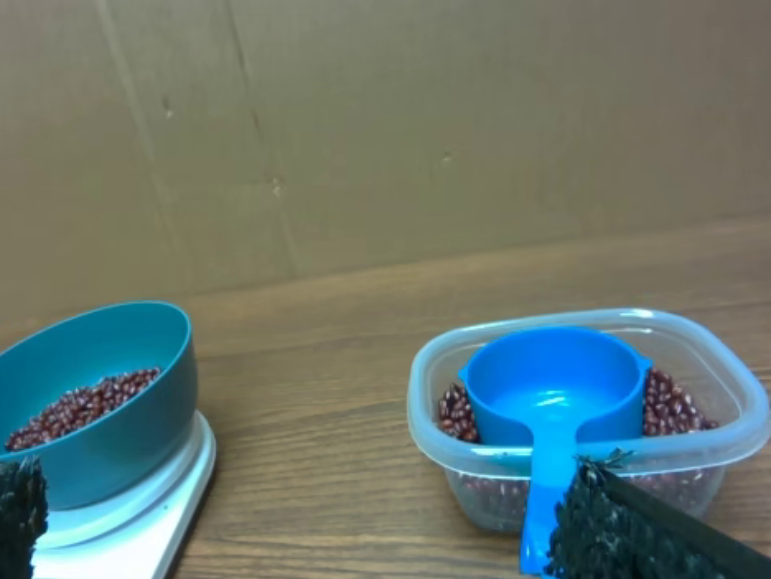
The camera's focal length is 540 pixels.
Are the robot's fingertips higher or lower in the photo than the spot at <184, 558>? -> The robot's fingertips are higher in the photo.
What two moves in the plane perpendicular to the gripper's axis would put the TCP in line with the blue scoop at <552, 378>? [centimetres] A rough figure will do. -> It's 13 centimetres right and 9 centimetres down.
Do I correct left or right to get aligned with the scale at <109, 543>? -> My answer: left.
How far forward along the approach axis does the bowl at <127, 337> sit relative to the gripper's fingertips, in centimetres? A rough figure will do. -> About 30 centimetres along the axis.
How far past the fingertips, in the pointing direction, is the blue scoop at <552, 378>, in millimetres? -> The blue scoop at <552, 378> is 177 millimetres ahead.
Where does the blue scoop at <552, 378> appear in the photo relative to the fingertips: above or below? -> The blue scoop at <552, 378> appears above the fingertips in the photo.
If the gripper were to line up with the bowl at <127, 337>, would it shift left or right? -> left
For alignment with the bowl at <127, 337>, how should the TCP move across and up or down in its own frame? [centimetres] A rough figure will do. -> It's 15 centimetres left and 13 centimetres down in the gripper's frame.
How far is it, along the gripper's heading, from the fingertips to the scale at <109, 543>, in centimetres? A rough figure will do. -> Roughly 15 centimetres ahead of the tips.
